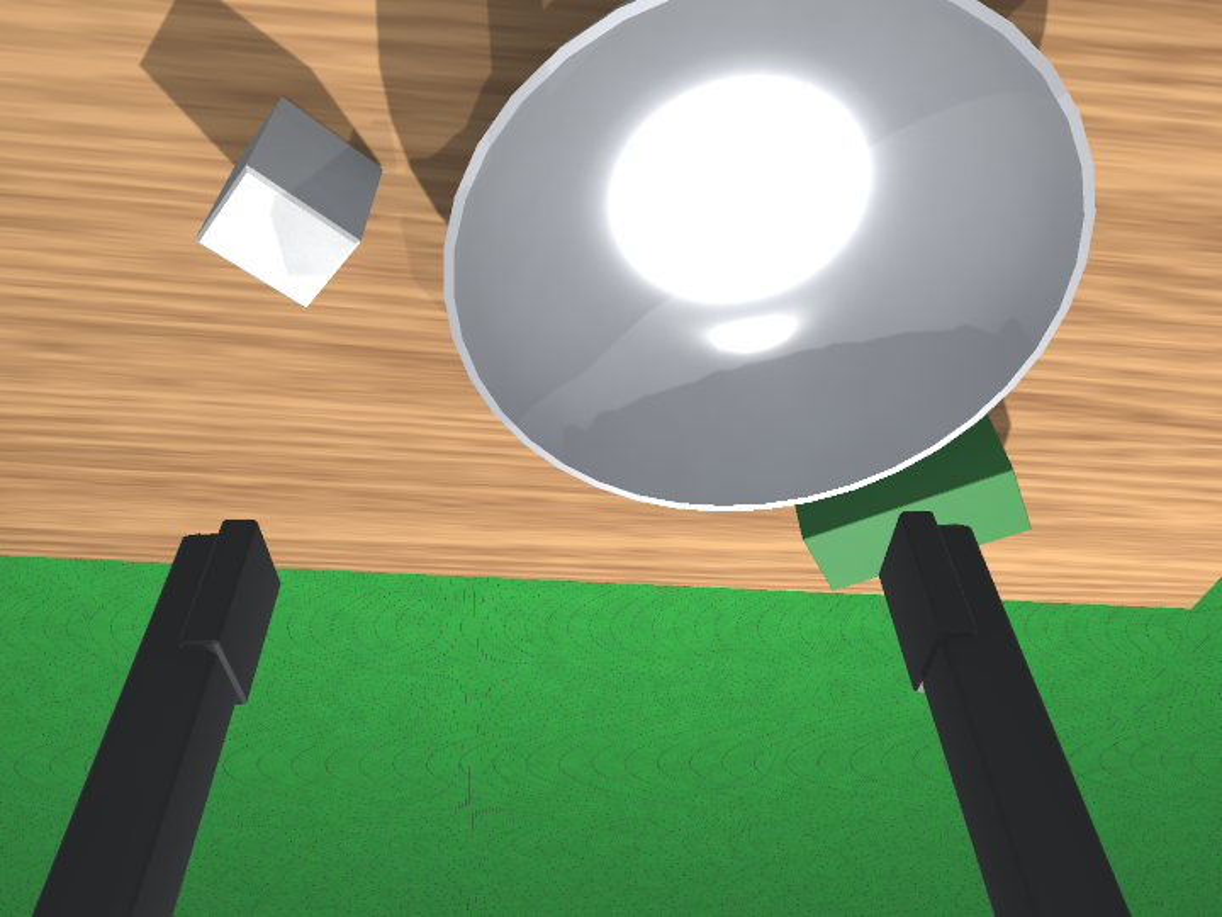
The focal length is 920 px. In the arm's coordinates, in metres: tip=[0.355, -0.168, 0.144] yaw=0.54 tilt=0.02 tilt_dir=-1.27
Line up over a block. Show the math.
Block: pixel (292, 204)
Going straight down, the gripper lands at: (579, 75)
Offset right in the picture ≈ -0.084 m
Offset up in the picture ≈ -0.030 m
Picture right, in the arm's axes = (cos(yaw), sin(yaw)) = (cos(0.54), sin(0.54)) = (0.858, 0.514)
Picture up, in the arm's axes = (-sin(yaw), cos(yaw)) = (-0.514, 0.858)
Move = offset right · picture right + offset up · picture up = -0.084 · (0.858, 0.514) + (-0.030) · (-0.514, 0.858) = (-0.057, -0.069) m
Target = tip + move = (0.355, -0.168) + (-0.057, -0.069) = (0.298, -0.237) m
Distance to move = √((-0.057)² + (-0.069)²) = 0.089 m
Lined up already (within 0.02 m)? 0.089 ≥ 0.02, so no
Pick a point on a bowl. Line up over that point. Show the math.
Bowl: pixel (767, 243)
Going straight down, the gripper lands at: (579, 75)
Offset right in the picture ≈ 0.067 m
Offset up in the picture ≈ -0.071 m
Picture right, in the arm's axes = (cos(yaw), sin(yaw)) = (cos(0.54), sin(0.54)) = (0.858, 0.514)
Picture up, in the arm's axes = (-sin(yaw), cos(yaw)) = (-0.514, 0.858)
Move = offset right · picture right + offset up · picture up = 0.067 · (0.858, 0.514) + (-0.071) · (-0.514, 0.858) = (0.094, -0.026) m
Target = tip + move = (0.355, -0.168) + (0.094, -0.026) = (0.449, -0.194) m
Distance to move = √(0.094² + (-0.026)²) = 0.098 m
Lined up already (within 0.02 m)? 0.098 ≥ 0.02, so no
